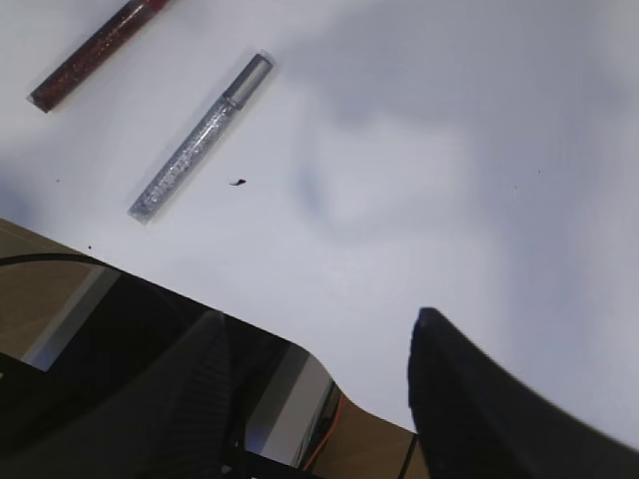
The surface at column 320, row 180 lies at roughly 303 mm from the camera.
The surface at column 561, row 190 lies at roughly 286 mm from the camera.
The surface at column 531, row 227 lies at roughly 293 mm from the camera.
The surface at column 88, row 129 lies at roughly 315 mm from the camera.
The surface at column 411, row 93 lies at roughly 286 mm from the camera.
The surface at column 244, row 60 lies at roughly 294 mm from the camera.
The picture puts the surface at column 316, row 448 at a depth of 1050 mm.
